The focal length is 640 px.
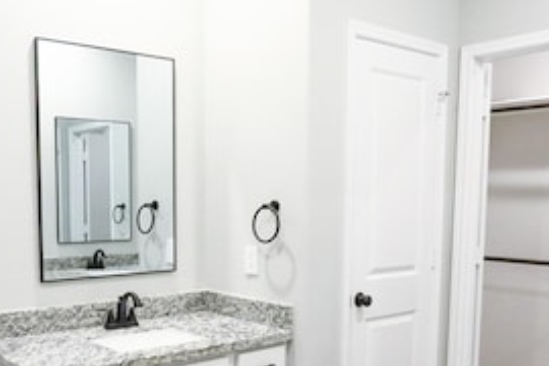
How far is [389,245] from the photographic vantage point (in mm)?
3066

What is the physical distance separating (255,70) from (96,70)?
0.68m

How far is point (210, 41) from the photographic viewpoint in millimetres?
3064

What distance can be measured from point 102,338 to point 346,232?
1134 mm

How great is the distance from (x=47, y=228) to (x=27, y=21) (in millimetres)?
799

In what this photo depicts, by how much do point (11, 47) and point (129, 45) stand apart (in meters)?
0.52

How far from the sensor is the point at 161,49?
2.92 meters

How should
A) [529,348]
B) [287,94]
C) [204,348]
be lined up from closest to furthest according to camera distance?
[204,348]
[287,94]
[529,348]

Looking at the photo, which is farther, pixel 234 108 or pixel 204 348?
pixel 234 108

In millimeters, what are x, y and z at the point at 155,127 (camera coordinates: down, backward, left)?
(-242, -2875, 538)

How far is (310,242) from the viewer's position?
2.68 meters

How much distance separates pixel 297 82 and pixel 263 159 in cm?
35

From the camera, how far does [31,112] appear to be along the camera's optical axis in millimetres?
2476

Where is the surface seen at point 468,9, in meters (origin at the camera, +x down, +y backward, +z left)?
(-0.83, -3.44, -0.93)

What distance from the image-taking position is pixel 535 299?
4.51 meters

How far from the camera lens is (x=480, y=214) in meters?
3.44

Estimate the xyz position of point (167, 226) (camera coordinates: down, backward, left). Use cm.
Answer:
(20, -291, 50)

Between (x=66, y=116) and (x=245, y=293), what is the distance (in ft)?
3.56

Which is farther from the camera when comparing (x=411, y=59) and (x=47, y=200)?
(x=411, y=59)

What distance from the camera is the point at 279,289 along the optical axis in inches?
108

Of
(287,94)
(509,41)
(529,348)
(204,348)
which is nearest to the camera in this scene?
(204,348)

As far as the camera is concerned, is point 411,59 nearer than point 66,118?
No

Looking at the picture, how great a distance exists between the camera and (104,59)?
2.70 metres
